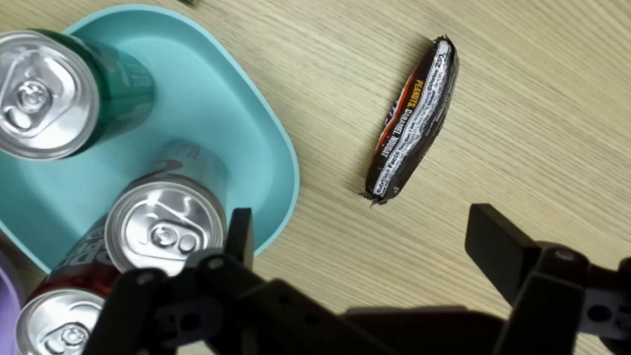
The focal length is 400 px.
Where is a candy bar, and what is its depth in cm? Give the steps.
Pixel: (417, 123)
Edge pixels: (369, 198), (456, 50)
Size in pixels = √((456 - 369)² + (198 - 50)²) = 172 px
Real size ≈ 11.4 cm
Distance from the camera = focal length · real size / size in pixels = 400 · 11.4 / 172 = 26.5 cm
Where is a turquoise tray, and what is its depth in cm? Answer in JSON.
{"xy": [254, 148], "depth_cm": 29.0}
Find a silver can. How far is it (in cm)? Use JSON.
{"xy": [167, 225], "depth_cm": 18.5}
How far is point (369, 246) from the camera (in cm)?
32.3
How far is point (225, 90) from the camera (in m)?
0.278
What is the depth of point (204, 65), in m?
0.271
